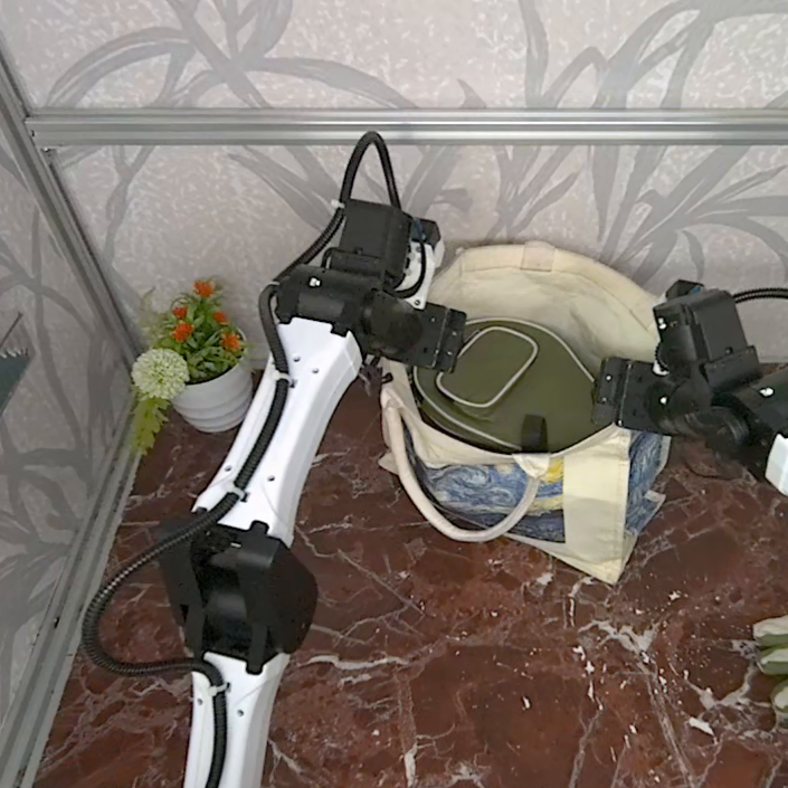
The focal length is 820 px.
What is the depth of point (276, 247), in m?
1.11
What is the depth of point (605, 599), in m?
0.99
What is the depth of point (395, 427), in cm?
88.2
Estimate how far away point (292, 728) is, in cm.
89.2
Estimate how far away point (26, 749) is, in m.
0.90
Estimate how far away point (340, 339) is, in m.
0.65
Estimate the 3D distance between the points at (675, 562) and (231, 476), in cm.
60.9
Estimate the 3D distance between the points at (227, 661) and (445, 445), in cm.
30.1
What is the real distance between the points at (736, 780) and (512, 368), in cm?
50.8
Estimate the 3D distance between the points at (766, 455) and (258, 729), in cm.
44.6
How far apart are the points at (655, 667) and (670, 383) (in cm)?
36.3
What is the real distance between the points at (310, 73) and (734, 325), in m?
0.58
